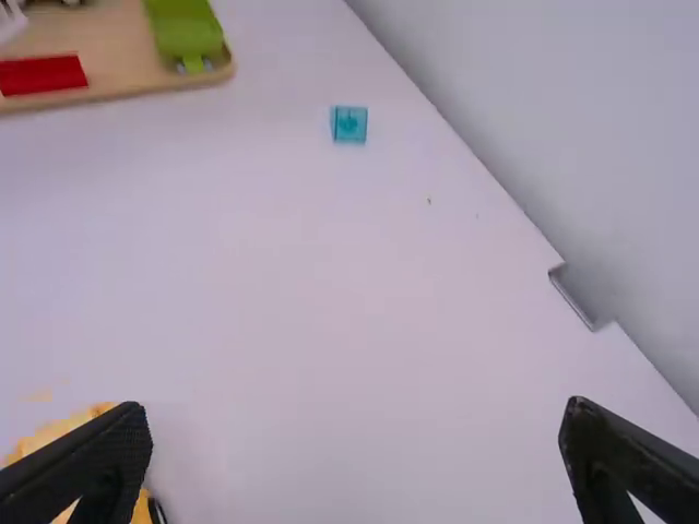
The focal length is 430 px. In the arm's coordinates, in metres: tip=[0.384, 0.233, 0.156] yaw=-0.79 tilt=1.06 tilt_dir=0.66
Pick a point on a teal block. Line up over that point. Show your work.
Teal block: pixel (347, 120)
Spot straight below the gripper: (288, 505)
Gap right in the image ≈ 0.032 m
Gap up in the image ≈ 0.330 m
Image right, in the arm's axes = (cos(yaw), sin(yaw)) = (cos(-0.79), sin(-0.79)) = (0.704, -0.710)
Image up, in the arm's axes = (-sin(yaw), cos(yaw)) = (0.710, 0.704)
Move = gap right * image right + gap up * image up = 0.032 * (0.704, -0.710) + 0.330 * (0.710, 0.704) = (0.257, 0.210) m
New position = tip + move = (0.384, 0.233) + (0.257, 0.210) = (0.641, 0.443) m
Length of the move = sqrt(0.257^2 + 0.210^2) = 0.332 m
Lined up to begin with (within 0.02 m)? 0.332 >= 0.02, so no
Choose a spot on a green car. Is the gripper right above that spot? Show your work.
Green car: pixel (186, 26)
Spot straight below the gripper: (288, 505)
Gap right in the image ≈ -0.134 m
Gap up in the image ≈ 0.405 m
Image right, in the arm's axes = (cos(yaw), sin(yaw)) = (cos(-0.79), sin(-0.79)) = (0.704, -0.710)
Image up, in the arm's axes = (-sin(yaw), cos(yaw)) = (0.710, 0.704)
Move = gap right * image right + gap up * image up = -0.134 * (0.704, -0.710) + 0.405 * (0.710, 0.704) = (0.193, 0.380) m
New position = tip + move = (0.384, 0.233) + (0.193, 0.380) = (0.577, 0.613) m
Length of the move = sqrt(0.193^2 + 0.380^2) = 0.426 m
Lined up (within 0.02 m)? 0.426 >= 0.02, so no
